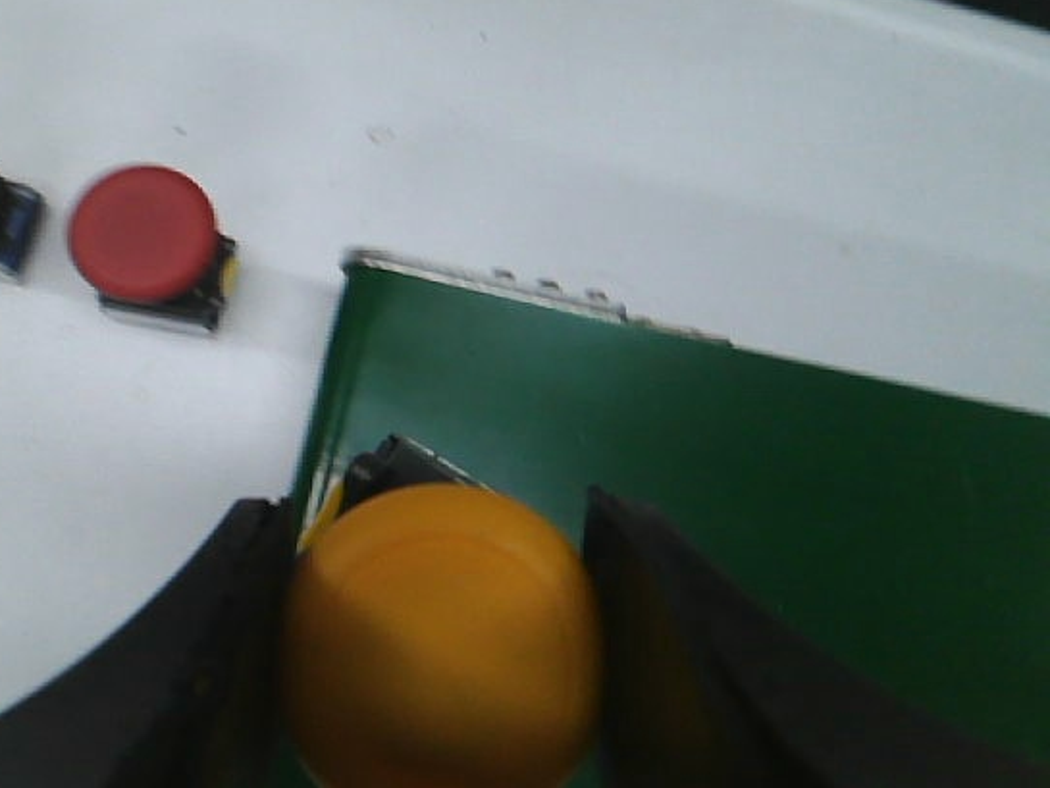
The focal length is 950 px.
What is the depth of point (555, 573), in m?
0.10
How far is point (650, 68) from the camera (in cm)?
36.4
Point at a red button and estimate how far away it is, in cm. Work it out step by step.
Position in the image: (145, 239)
Edge pixels: (70, 234), (216, 234)
Apparent size = 216 - 70 = 146 px
True size ≈ 3.7 cm
Depth = focal length * true size / apparent size = 950 * 3.7 / 146 = 24.1 cm
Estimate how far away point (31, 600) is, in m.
0.30
